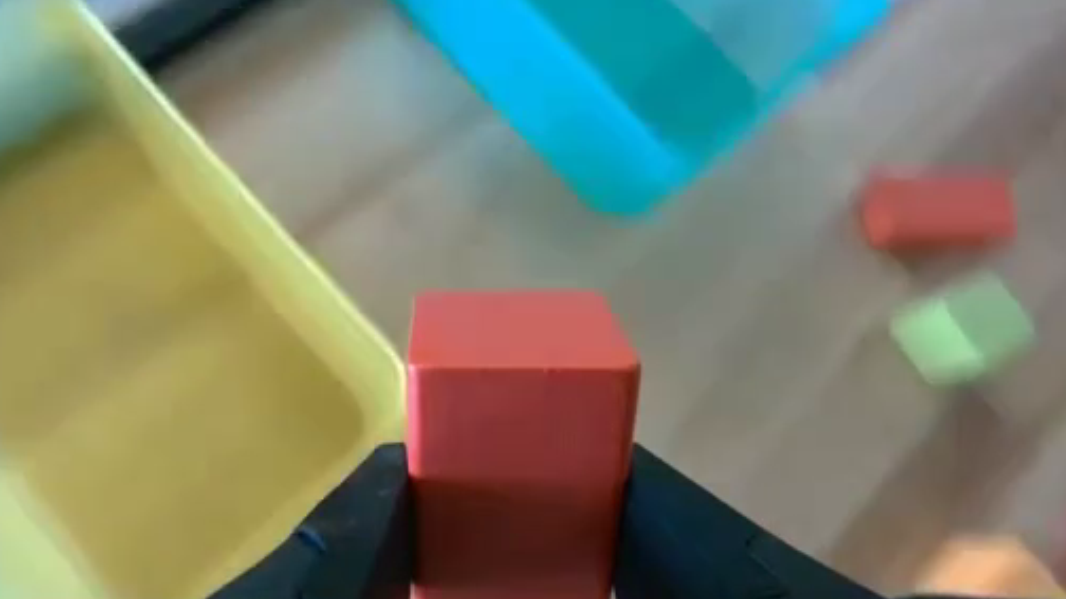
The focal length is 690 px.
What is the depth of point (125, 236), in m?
0.264
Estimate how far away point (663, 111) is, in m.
0.308
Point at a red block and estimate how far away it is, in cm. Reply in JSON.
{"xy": [929, 210], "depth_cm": 29.5}
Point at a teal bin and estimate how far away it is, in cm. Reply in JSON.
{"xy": [633, 66], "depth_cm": 31.2}
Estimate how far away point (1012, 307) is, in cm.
26.9
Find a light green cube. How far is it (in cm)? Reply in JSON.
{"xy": [961, 331], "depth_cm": 26.5}
